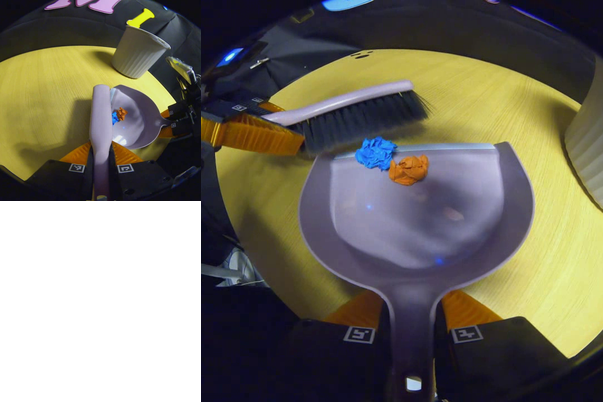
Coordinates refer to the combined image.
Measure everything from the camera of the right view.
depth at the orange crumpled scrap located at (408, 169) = 17.0 centimetres
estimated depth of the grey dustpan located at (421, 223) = 16.0 centimetres
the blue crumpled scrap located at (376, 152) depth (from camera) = 17.8 centimetres
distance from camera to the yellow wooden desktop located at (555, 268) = 12.2 centimetres
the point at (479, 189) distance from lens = 15.8 centimetres
